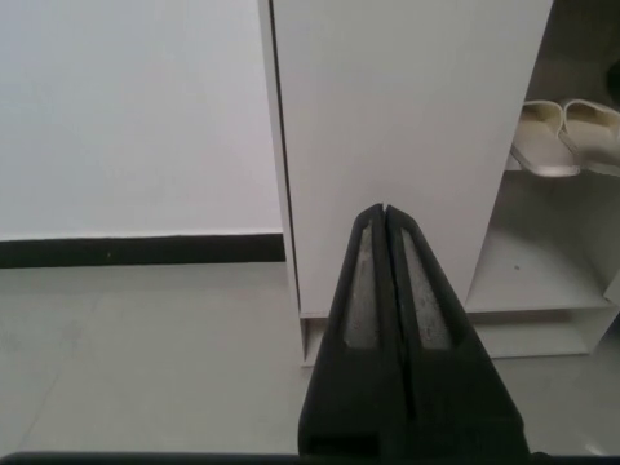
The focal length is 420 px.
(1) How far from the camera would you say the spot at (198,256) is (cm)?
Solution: 98.6 cm.
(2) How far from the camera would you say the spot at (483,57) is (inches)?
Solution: Roughly 16.5 in from the viewpoint.
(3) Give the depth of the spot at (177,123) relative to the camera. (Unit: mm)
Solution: Approximately 801 mm.
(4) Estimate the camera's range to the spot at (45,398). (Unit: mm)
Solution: 790 mm or so.
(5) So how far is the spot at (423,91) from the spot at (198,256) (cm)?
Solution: 69.0 cm or so.
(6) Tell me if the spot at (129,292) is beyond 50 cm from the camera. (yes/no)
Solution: yes
